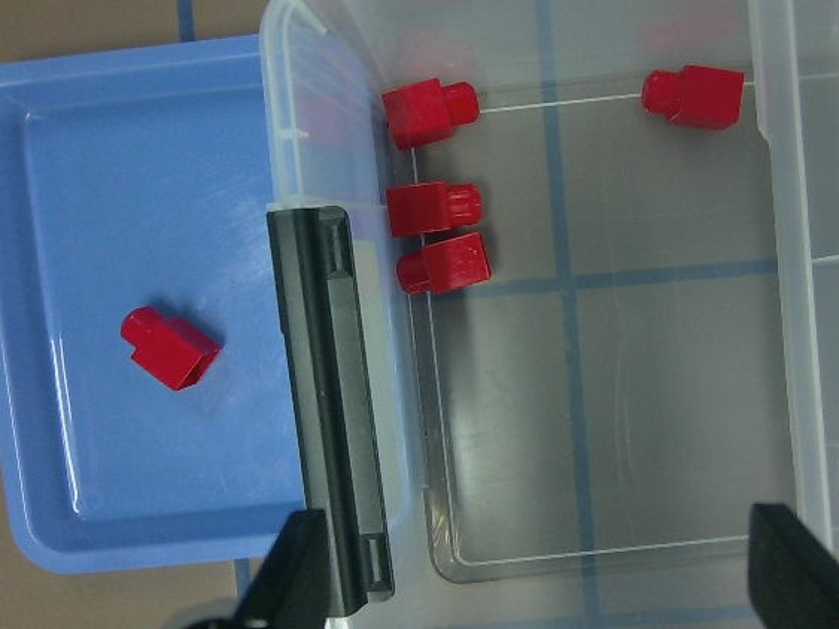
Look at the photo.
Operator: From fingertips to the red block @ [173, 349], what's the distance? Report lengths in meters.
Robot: Estimated at 0.351 m.
